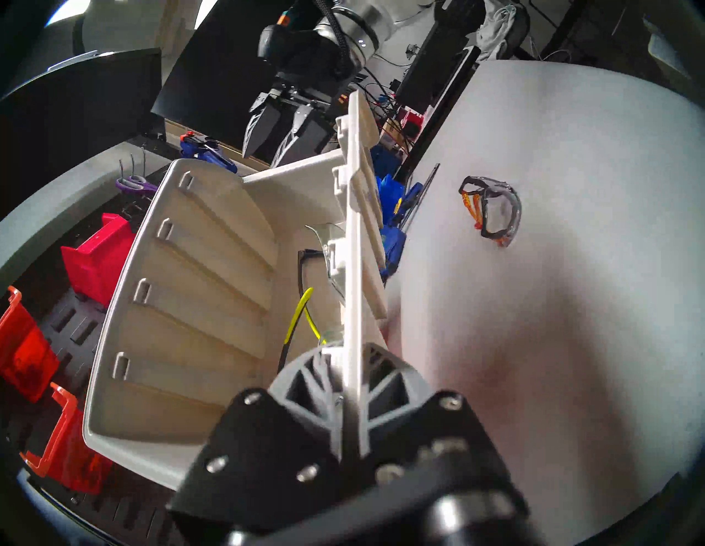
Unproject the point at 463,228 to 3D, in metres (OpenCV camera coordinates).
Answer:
(0.180, -0.075, 0.424)

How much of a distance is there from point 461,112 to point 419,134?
0.339 metres

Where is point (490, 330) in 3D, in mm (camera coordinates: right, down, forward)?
(150, 61, 279)

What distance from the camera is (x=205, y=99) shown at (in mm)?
605

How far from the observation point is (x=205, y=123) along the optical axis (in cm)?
62.1

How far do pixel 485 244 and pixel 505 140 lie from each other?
19.2cm

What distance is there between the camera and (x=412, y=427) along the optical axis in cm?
6.7

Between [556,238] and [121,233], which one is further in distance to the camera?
[121,233]

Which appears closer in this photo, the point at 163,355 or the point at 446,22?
the point at 163,355

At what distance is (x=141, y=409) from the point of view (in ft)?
0.443

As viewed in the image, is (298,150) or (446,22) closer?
(298,150)

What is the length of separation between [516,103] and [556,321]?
39.6 centimetres

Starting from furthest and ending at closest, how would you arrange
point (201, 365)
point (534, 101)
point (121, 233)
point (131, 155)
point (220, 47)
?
point (131, 155), point (220, 47), point (121, 233), point (534, 101), point (201, 365)

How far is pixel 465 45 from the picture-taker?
78.1 centimetres

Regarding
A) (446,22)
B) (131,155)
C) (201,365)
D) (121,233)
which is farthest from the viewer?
(446,22)

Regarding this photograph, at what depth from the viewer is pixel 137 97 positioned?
0.669 m

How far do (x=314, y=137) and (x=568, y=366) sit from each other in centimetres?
31.0

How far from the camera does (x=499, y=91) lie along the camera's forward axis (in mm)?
475

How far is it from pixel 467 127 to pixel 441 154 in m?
0.106

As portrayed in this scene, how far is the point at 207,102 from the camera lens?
60.8cm

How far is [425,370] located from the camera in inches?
14.24

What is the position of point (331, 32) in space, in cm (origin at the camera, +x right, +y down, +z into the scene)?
(-2.2, -26.0, 25.0)

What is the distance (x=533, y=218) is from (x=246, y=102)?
0.691 meters
